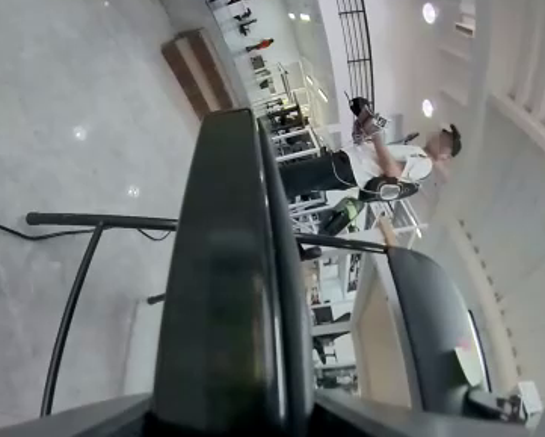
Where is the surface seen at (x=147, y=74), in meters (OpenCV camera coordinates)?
(-0.566, -0.735, 0.975)

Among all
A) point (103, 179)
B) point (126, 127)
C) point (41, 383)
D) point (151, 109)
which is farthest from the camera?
point (151, 109)

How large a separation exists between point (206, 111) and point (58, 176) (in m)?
1.258

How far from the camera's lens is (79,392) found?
27.7 centimetres

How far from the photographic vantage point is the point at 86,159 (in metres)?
0.524

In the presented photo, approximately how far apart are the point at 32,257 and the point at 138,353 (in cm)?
37.5

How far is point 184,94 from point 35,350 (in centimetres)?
156.7

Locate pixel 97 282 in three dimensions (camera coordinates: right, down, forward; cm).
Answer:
(-43.4, 13.8, 44.7)

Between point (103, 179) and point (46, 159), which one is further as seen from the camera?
point (103, 179)

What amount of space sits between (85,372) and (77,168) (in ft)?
1.706

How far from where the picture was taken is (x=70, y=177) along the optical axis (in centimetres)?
45.4

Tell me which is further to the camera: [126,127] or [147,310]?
[126,127]

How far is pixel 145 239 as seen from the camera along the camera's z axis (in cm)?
68.3

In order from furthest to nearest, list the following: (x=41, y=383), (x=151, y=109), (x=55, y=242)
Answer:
(x=151, y=109) → (x=55, y=242) → (x=41, y=383)

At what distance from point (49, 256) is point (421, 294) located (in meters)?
0.763

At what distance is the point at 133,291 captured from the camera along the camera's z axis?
556mm

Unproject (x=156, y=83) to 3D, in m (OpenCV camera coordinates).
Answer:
(-0.554, -0.721, 1.050)

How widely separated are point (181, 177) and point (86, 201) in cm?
60.1

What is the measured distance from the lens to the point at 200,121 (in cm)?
154.7

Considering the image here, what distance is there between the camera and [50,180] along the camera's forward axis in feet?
1.298

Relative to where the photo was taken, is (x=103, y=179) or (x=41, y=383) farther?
(x=103, y=179)

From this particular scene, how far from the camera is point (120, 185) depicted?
63.5cm

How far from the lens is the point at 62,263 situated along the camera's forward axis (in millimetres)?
369
